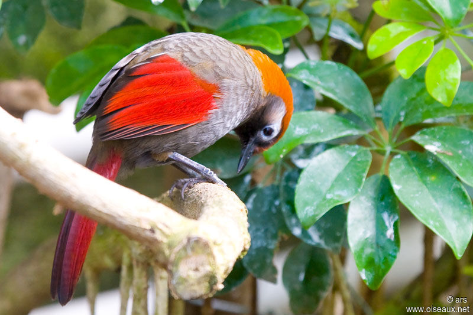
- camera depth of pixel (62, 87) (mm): 369
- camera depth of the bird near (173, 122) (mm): 334
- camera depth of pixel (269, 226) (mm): 386
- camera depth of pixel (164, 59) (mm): 337
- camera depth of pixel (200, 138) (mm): 347
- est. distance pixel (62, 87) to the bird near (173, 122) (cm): 7
